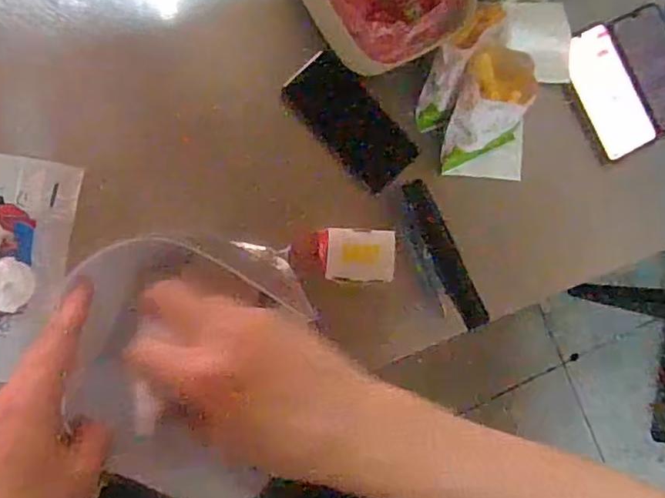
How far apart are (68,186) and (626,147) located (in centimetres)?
62.8

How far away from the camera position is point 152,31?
625 millimetres

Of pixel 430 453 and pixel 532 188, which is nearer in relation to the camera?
pixel 430 453

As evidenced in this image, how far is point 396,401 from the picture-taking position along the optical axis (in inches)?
15.89

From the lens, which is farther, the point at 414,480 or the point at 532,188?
the point at 532,188

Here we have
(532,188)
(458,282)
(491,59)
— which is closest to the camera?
(491,59)

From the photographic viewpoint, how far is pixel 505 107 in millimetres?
600

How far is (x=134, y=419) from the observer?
15.02 inches

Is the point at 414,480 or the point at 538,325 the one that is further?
the point at 538,325

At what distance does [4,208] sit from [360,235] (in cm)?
36.4

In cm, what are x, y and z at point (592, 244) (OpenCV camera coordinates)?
(31.9, -0.8, 76.6)

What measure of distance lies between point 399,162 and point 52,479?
1.493 ft

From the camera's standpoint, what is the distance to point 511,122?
623mm

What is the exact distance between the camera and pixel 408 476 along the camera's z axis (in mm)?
397

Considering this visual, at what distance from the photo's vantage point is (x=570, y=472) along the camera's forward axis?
380 millimetres

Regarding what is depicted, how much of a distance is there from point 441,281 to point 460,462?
0.29 meters

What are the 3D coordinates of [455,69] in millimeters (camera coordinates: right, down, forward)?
(124, -183, 605)

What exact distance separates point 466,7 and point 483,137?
0.443 feet

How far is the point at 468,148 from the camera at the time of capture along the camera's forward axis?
623mm

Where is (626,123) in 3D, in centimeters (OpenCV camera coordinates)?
(34.0, -14.8, 71.4)

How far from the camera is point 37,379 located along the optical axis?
1.153 ft

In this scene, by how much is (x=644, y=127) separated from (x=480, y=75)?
0.26 meters

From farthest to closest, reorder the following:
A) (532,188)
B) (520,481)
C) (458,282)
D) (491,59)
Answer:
(532,188), (458,282), (491,59), (520,481)
